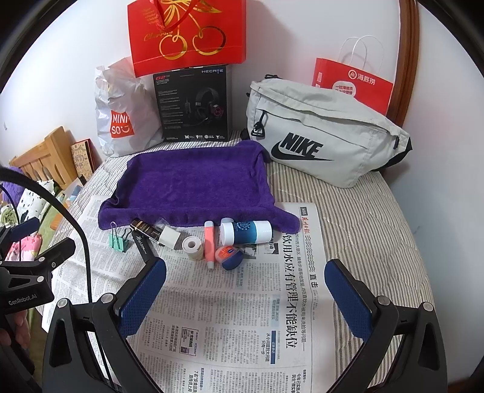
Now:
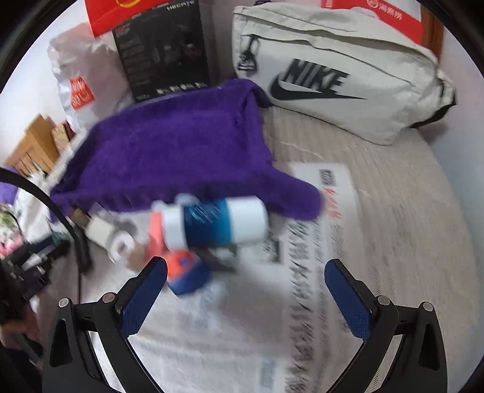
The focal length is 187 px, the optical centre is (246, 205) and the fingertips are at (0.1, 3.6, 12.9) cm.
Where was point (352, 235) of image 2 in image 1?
[316, 241]
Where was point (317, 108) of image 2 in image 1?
[301, 166]
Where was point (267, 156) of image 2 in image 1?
[272, 199]
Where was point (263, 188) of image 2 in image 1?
[269, 216]
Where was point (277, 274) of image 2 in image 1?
[276, 259]
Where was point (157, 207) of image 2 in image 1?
[208, 224]
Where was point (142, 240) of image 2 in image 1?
[202, 241]
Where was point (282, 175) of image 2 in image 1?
[280, 210]
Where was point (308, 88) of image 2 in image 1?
[296, 153]
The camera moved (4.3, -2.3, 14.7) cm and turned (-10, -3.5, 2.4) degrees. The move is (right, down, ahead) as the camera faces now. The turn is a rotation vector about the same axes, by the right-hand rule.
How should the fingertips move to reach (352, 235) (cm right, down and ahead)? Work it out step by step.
Match in image 1: (316, 241)
Lens distortion: large, but it has little effect on this depth
With the camera's turn undone = (316, 241) rotated by (10, 3.5, -2.4) degrees = (329, 205)
Shift in y = 205 - 235 = -30 px
Pixels from centre = 205 - 205 = 0 px
Depth = (focal length * move down - pixels from centre * move ahead) / shift = (187 * (-2.3) - 0 * 14.7) / (-30) = (-430.1 - 0) / (-30) = -430.1 / (-30) = 14.3 cm
Right of the camera: about 9.3 cm
Down from the camera: about 2.6 cm
Offset = (right, down, depth) - fingertips = (9.3, 2.6, 14.3) - (0.1, 3.6, 12.9) = (9.2, -1.0, 1.4) cm
Is that point where the fingertips would close? no
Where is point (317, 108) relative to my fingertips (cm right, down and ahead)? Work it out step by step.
Match in image 1: (301, 166)
Lens distortion: too large to triangulate
Depth by eye: about 23.6 cm
Right of the camera: about 10.7 cm
Down from the camera: about -14.5 cm
Offset = (right, down, depth) - fingertips = (10.7, -14.5, 23.6) - (0.1, 3.6, 12.9) = (10.6, -18.1, 10.7) cm
Is that point where the fingertips would close? no
